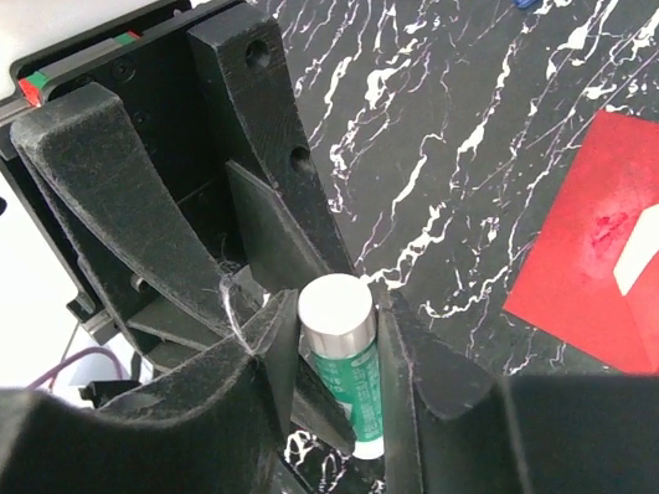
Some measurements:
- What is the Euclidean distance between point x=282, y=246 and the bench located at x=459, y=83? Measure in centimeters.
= 35.0
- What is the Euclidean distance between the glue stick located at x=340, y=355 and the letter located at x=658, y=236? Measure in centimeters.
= 30.1
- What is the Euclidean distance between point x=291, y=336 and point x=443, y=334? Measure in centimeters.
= 32.9
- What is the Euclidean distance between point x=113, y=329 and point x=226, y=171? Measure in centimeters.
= 6.7
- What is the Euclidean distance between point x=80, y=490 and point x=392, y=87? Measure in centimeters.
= 50.2
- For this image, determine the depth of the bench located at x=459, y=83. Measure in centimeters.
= 46.0
